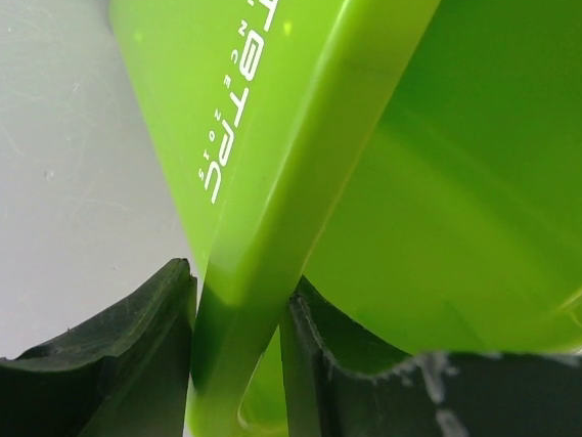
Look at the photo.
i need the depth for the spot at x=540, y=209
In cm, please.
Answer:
33
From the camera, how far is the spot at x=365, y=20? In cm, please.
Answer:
8
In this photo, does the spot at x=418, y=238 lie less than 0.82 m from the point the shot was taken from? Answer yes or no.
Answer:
Yes.
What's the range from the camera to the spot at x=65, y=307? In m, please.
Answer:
0.42
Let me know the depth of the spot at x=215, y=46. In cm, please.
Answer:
15
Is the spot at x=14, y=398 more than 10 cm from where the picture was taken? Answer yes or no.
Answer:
No.
